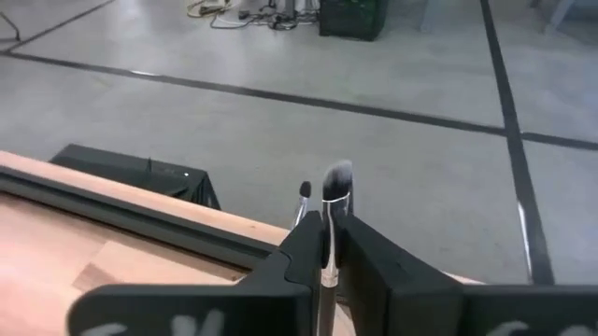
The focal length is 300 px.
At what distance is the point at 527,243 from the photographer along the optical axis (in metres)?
1.147

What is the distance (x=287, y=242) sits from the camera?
0.079 meters

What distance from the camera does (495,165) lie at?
4.675 ft

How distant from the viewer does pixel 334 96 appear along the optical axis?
73.31 inches

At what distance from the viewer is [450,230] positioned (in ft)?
3.930

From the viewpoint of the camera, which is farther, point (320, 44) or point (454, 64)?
point (320, 44)

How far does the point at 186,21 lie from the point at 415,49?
2.011 meters

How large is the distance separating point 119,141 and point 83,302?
1868mm

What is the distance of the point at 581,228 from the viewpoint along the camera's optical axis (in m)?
1.187

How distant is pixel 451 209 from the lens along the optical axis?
1.264 meters

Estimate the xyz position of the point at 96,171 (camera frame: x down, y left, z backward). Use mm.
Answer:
(5, 525, -778)

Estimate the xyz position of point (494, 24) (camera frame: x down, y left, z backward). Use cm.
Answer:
(-120.1, -161.6, -249.2)

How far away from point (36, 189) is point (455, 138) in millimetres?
1669

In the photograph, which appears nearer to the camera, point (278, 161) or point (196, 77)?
point (278, 161)

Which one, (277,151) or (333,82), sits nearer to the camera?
(277,151)

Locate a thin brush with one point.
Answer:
[334, 187]

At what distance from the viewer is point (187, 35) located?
254.9cm

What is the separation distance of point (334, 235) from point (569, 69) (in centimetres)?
267.0
